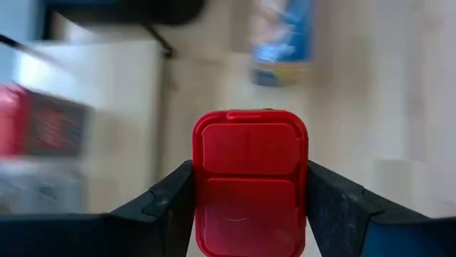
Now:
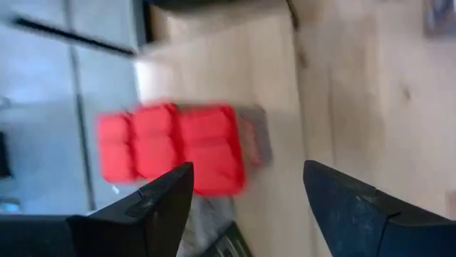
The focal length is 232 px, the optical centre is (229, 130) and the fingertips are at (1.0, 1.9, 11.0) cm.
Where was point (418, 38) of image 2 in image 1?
[249, 83]
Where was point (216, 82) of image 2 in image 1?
[88, 85]
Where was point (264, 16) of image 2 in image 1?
[138, 40]
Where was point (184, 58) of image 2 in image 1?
[67, 59]
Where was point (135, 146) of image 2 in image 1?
out of view
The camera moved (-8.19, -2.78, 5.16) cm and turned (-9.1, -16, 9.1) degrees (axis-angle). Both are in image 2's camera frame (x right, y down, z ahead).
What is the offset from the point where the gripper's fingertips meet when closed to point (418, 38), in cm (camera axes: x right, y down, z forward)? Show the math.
Match in image 1: (249, 83)
Lens distortion: small
Corrected for the turn = (249, 83) rotated by (9.1, 16, -9.1) degrees = (308, 30)
Shift in x = 308 - 418 = -110 px
Pixels from centre = 308 - 229 = 79 px
Depth = (focal length · move right - pixels from centre · move ahead) / shift = (232 · (-8.19) - 79 · 5.16) / (-110) = (-1900.08 - 407.64) / (-110) = -2307.72 / (-110) = 21.0 cm
Right of the camera ≈ 17.4 cm
Down from the camera ≈ -8.4 cm
Offset = (right, down, depth) - fingertips = (17.4, -8.4, 21.0) - (1.0, 1.9, 11.0) = (16.4, -10.3, 10.0) cm
Between the fingers? no
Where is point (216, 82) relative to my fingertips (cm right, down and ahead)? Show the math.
Match in image 1: (88, 85)
Lens distortion: small
Corrected for the turn = (88, 85) rotated by (9.1, 16, -9.1) degrees = (155, 70)
Shift in x = 155 - 216 = -61 px
Pixels from centre = 155 - 229 = -74 px
Depth = (focal length · move right - pixels from centre · move ahead) / shift = (232 · (-8.19) - (-74) · 5.16) / (-61) = (-1900.08 - (-381.84)) / (-61) = -1518.24 / (-61) = 24.9 cm
Right of the camera = (x - centre x) · depth / focal length = (216 - 229) · 24.9 / 232 = -1.4 cm
Down from the camera = (y - centre y) · depth / focal length = (82 - 130) · 24.9 / 232 = -5.2 cm
Offset = (right, down, depth) - fingertips = (-1.4, -5.2, 24.9) - (1.0, 1.9, 11.0) = (-2.4, -7.1, 13.9) cm
Between the fingers? no
